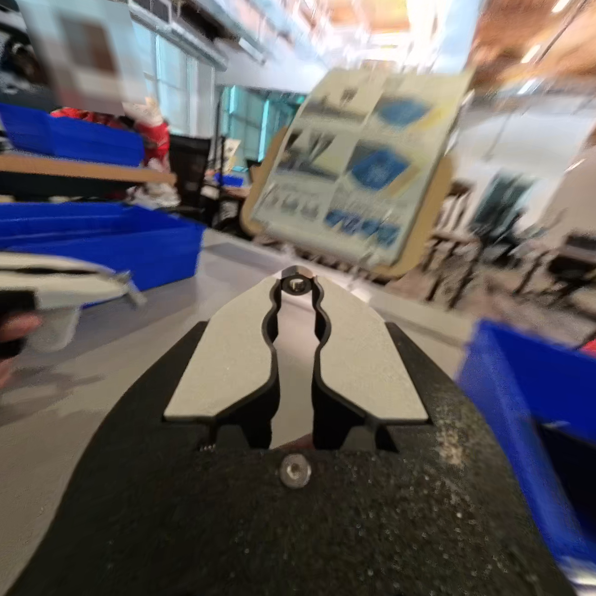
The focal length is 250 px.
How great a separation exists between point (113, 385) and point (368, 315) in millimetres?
282

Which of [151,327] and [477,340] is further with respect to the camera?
[151,327]

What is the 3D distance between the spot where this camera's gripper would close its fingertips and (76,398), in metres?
0.253

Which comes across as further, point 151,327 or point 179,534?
point 151,327

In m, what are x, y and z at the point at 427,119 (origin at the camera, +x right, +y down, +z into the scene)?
(0.224, -0.309, 0.432)

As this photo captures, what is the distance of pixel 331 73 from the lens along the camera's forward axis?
0.525m

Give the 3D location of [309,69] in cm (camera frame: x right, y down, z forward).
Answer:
(20.8, -407.4, 446.2)

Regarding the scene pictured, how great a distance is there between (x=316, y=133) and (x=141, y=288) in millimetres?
423

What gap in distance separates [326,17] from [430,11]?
1.716 m

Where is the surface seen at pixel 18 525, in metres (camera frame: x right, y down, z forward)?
(-0.175, 0.143, 0.157)

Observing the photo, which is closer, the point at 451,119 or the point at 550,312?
the point at 451,119

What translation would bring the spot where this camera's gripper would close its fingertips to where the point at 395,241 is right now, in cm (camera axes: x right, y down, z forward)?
(15.7, -8.1, 26.1)

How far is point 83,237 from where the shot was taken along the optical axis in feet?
1.597

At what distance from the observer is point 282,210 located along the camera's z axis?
0.468 m

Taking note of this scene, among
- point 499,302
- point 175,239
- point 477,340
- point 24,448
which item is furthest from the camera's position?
point 499,302

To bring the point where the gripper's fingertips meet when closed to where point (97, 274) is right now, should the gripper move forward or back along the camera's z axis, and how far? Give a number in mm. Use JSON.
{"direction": "forward", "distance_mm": 76}

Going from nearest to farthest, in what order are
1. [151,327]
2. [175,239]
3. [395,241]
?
[151,327]
[395,241]
[175,239]

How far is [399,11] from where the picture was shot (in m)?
3.386

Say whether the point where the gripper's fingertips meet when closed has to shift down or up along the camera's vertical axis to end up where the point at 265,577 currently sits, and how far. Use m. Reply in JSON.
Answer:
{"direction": "down", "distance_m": 0.052}

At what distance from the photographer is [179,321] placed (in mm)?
378

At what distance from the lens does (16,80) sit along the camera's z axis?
89.48 inches

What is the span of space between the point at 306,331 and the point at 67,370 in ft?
0.993

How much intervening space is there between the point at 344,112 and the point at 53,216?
0.559 m

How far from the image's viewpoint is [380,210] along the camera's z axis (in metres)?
0.419

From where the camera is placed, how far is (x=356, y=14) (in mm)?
3592

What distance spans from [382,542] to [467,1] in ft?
12.511

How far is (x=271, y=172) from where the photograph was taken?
48.7 cm
